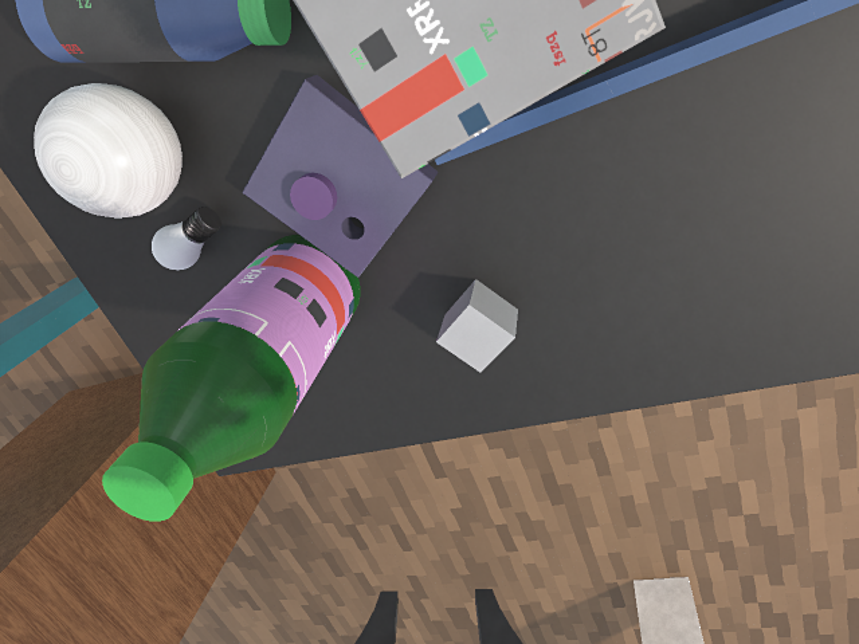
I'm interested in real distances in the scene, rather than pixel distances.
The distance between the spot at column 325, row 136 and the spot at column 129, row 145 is 98 millimeters.
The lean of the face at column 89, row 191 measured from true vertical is 68°.
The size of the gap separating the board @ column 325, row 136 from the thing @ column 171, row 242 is 32 millimeters.
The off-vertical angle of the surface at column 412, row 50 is 90°.
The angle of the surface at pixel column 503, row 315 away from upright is 0°.
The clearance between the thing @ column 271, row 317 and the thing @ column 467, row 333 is 57 millimeters.
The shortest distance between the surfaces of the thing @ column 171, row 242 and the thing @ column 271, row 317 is 28 millimeters.
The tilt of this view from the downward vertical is 32°.
